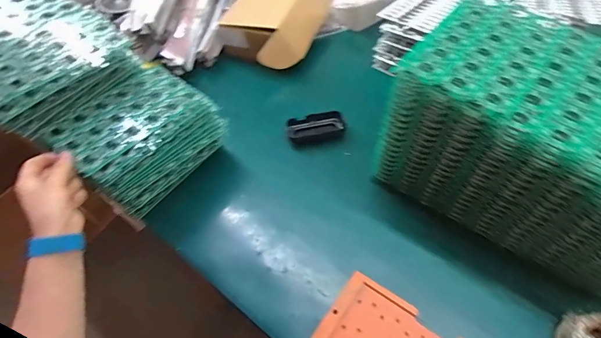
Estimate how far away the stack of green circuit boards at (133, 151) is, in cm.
55.5
